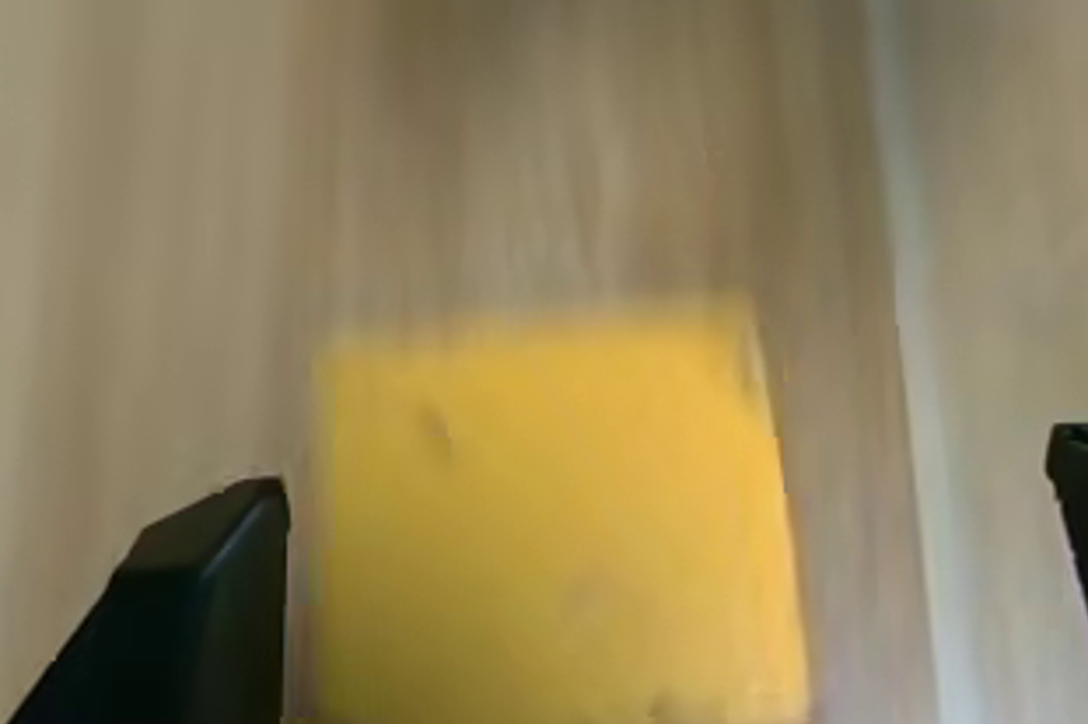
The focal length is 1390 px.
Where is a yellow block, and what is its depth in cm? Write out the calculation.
Pixel: (557, 526)
Edges: (311, 592), (796, 549)
Span in the image = sqrt((796 - 311)^2 + (592 - 549)^2) = 487 px
Physical span: about 5.2 cm
Depth = focal length * physical span / span in the image = 1390 * 5.2 / 487 = 14.8 cm
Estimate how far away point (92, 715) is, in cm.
8.6
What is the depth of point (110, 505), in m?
0.249
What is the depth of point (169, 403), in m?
0.257
